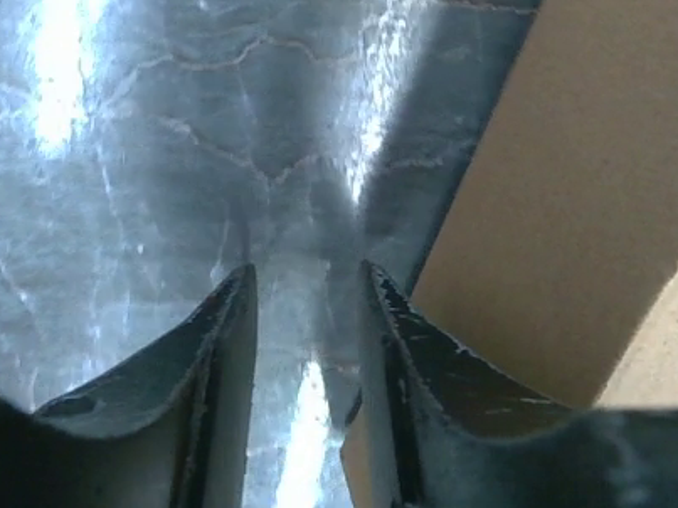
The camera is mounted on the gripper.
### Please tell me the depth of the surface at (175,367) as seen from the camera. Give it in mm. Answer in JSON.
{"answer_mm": 91}

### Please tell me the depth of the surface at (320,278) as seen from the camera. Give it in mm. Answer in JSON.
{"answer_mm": 160}

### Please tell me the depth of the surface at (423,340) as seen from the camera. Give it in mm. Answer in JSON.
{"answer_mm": 102}

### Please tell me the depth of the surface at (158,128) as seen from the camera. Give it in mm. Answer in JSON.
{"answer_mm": 135}

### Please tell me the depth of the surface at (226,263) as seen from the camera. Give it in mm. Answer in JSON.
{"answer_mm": 153}

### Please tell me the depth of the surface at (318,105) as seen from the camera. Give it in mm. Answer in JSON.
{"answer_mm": 139}

